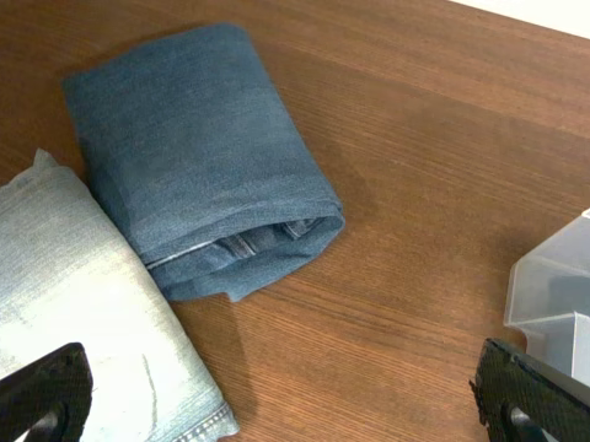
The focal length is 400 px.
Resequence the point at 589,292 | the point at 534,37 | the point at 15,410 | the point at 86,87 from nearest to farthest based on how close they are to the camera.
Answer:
1. the point at 15,410
2. the point at 589,292
3. the point at 86,87
4. the point at 534,37

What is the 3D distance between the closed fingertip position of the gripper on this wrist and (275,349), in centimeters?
24.5

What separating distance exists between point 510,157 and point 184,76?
332mm

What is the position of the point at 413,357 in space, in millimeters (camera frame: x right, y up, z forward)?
(98, -114, 332)

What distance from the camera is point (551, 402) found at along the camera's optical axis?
0.071 meters

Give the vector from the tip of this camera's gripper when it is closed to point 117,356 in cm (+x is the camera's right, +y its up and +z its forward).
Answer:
(-12.3, -6.2, 18.4)

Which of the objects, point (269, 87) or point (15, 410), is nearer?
point (15, 410)

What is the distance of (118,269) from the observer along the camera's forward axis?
0.950 ft

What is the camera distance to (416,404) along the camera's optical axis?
31.9cm

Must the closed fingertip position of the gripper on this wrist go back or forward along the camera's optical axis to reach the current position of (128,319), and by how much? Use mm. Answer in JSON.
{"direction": "forward", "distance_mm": 188}

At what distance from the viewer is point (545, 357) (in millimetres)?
296

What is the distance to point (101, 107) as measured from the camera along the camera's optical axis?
1.150 feet

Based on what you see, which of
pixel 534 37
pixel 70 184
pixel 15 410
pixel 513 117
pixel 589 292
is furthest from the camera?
pixel 534 37

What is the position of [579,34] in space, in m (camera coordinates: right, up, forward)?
(0.341, 0.223, 0.481)

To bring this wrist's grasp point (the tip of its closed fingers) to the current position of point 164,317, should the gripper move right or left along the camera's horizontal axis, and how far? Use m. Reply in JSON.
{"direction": "left", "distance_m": 0.093}

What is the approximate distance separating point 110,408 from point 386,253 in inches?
9.95

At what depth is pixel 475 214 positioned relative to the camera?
385mm

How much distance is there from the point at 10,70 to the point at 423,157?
1.478 ft

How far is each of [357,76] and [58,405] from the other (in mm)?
429

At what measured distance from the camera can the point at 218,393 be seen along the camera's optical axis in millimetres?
294

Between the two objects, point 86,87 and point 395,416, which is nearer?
point 395,416

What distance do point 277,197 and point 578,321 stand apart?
21.3 centimetres

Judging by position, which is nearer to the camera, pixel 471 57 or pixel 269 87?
pixel 269 87

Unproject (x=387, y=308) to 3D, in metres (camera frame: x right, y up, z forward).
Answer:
(0.080, -0.076, 0.347)

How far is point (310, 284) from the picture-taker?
1.154 feet

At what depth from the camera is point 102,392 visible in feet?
0.897

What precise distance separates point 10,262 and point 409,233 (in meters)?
0.330
